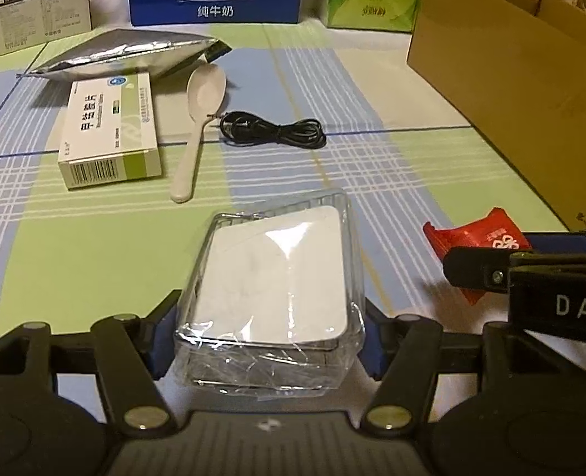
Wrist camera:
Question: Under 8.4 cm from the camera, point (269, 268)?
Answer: No.

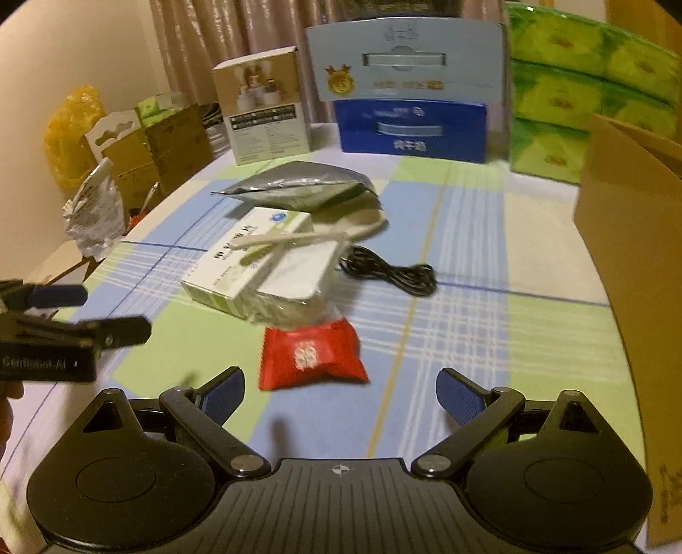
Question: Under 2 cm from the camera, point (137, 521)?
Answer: No.

